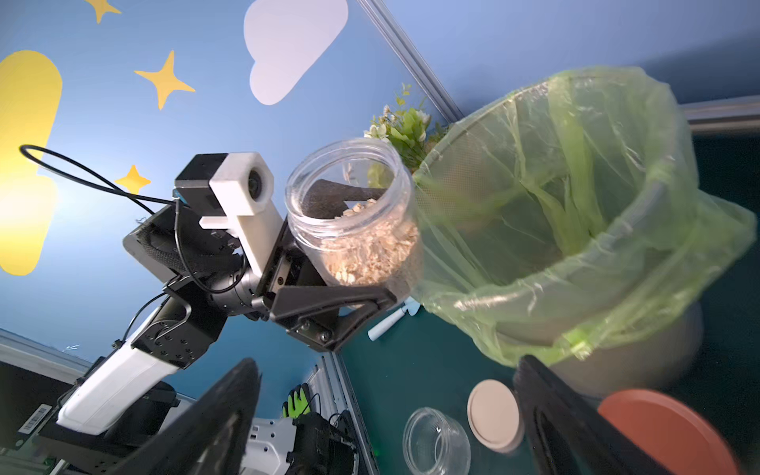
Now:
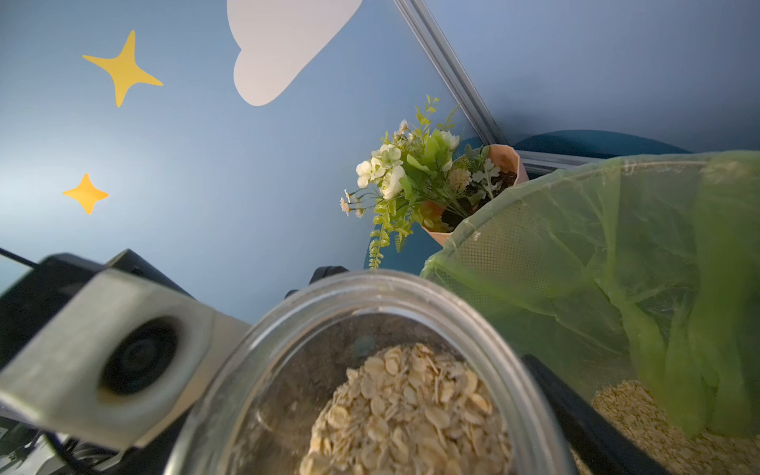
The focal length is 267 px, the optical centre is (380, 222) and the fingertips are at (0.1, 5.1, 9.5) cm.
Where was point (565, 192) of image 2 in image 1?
[490, 119]
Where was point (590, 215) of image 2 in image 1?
[506, 131]
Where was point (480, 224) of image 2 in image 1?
[442, 150]
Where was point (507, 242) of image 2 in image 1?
[463, 163]
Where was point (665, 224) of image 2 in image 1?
[543, 126]
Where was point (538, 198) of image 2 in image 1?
[476, 127]
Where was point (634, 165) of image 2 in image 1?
[521, 92]
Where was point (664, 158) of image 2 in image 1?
[533, 85]
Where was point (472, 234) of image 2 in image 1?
[438, 158]
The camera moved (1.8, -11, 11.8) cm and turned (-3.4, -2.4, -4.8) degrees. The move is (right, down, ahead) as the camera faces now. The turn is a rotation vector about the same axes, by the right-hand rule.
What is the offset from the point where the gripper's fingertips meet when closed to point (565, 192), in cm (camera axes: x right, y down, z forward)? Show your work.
Match in image 1: (490, 119)
Lens distortion: small, but non-square pixels can throw off triangulation
Depth ≈ 22.1 cm
Right of the camera ≈ 15.3 cm
Down from the camera ≈ -2.3 cm
Offset = (right, down, depth) − fingertips = (15.3, -2.3, 22.1) − (0.1, 5.1, 9.5) = (15.2, -7.4, 12.6) cm
If I closed now, would that point be between the fingertips? no
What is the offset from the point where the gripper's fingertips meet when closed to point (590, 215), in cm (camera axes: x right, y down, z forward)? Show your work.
Match in image 1: (506, 131)
Lens distortion: small, but non-square pixels can throw off triangulation
Depth ≈ 22.2 cm
Right of the camera = (x − centre x) × depth / focal length = (590 − 380) × 22.2 / 267 = 17.5 cm
Down from the camera = (y − centre y) × depth / focal length = (215 − 222) × 22.2 / 267 = -0.6 cm
Offset = (right, down, depth) − fingertips = (17.5, -0.6, 22.2) − (0.1, 5.1, 9.5) = (17.4, -5.7, 12.7) cm
If I closed now, would that point be between the fingertips? no
